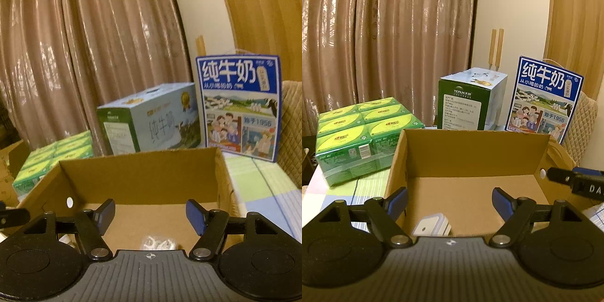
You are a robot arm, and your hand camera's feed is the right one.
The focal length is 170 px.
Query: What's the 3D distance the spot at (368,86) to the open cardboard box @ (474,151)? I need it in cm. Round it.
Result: Approximately 112 cm
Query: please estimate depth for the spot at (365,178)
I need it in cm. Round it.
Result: Approximately 37 cm
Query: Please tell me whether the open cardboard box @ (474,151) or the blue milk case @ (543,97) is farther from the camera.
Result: The blue milk case
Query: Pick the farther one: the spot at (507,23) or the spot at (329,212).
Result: The spot at (507,23)
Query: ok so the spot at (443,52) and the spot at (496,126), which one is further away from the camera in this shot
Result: The spot at (443,52)
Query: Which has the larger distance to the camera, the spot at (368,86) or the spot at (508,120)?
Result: The spot at (368,86)
